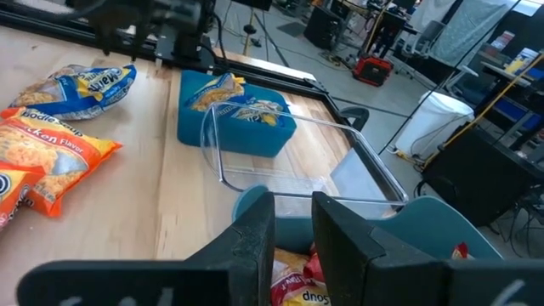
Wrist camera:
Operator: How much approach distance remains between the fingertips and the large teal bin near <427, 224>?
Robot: Around 17.6 cm forward.
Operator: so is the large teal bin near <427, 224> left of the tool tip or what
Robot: No
